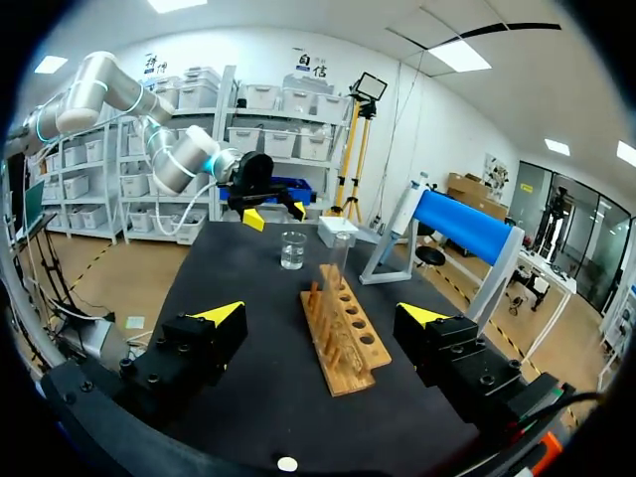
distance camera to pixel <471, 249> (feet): 1
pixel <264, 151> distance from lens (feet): 5
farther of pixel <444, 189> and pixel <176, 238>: pixel <444, 189>
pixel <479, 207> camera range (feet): 8
